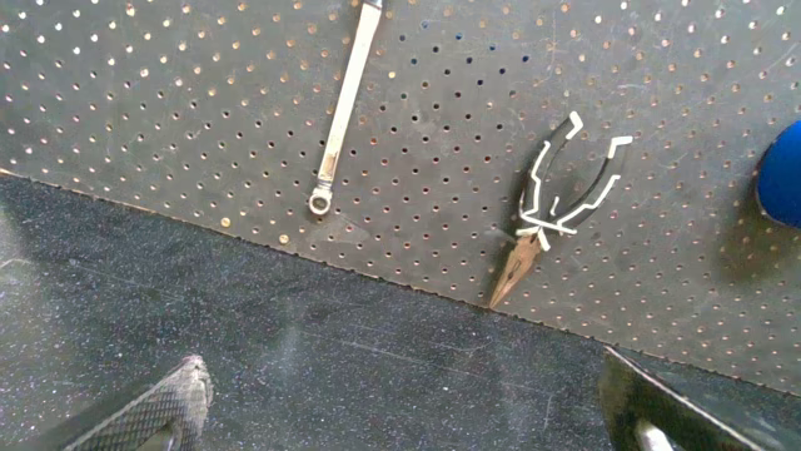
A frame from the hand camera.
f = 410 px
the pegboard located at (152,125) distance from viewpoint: 32.9 cm.
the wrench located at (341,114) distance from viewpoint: 31.5 cm.
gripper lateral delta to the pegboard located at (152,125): 21.3 cm to the left.
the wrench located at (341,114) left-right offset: 5.6 cm to the left.
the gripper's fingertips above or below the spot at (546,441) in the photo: Above.
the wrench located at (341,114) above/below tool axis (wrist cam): 1.1 cm up.
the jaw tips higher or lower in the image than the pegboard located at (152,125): Lower.
